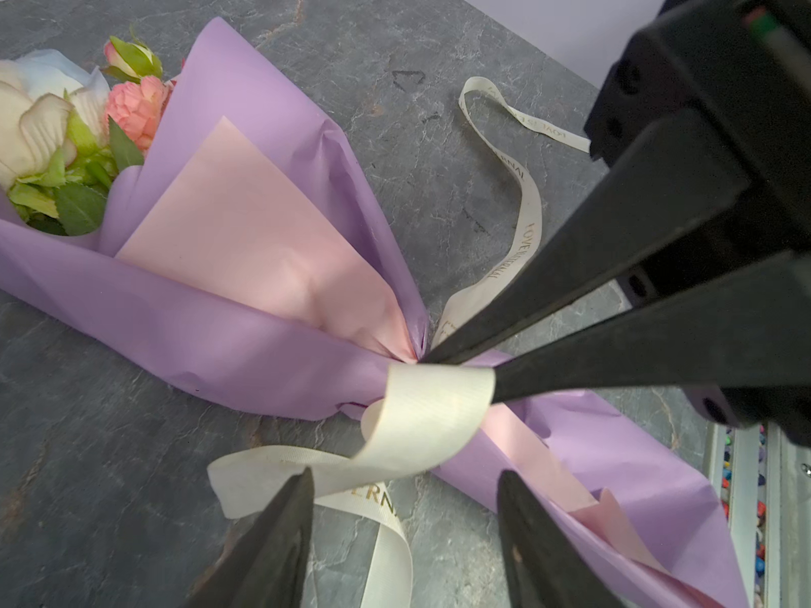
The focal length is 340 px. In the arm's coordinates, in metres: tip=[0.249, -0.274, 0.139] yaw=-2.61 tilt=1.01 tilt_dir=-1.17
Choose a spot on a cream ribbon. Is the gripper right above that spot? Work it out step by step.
Cream ribbon: at (420, 425)
Spot straight below the gripper: (355, 506)
Error right in the image ≈ -0.001 m
Error up in the image ≈ 0.011 m
Image right, in the arm's axes = (cos(yaw), sin(yaw)) = (cos(-2.61), sin(-2.61)) = (-0.862, -0.507)
Image up, in the arm's axes = (-sin(yaw), cos(yaw)) = (0.507, -0.862)
Move = error right × image right + error up × image up = -0.001 × (-0.862, -0.507) + 0.011 × (0.507, -0.862) = (0.006, -0.009) m
Goal = tip + move = (0.249, -0.274) + (0.006, -0.009) = (0.255, -0.283) m
Distance to move = √(0.006² + (-0.009)²) = 0.011 m
Lined up (within 0.02 m)? 0.011 < 0.02, so yes
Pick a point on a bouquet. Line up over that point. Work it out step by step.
Bouquet: at (174, 212)
Spot straight below the gripper: (355, 506)
Error right in the image ≈ -0.097 m
Error up in the image ≈ 0.108 m
Image right, in the arm's axes = (cos(yaw), sin(yaw)) = (cos(-2.61), sin(-2.61)) = (-0.862, -0.507)
Image up, in the arm's axes = (-sin(yaw), cos(yaw)) = (0.507, -0.862)
Move = error right × image right + error up × image up = -0.097 × (-0.862, -0.507) + 0.108 × (0.507, -0.862) = (0.138, -0.044) m
Goal = tip + move = (0.249, -0.274) + (0.138, -0.044) = (0.387, -0.318) m
Distance to move = √(0.138² + (-0.044)²) = 0.145 m
Lined up before moving (within 0.02 m)? 0.145 ≥ 0.02, so no
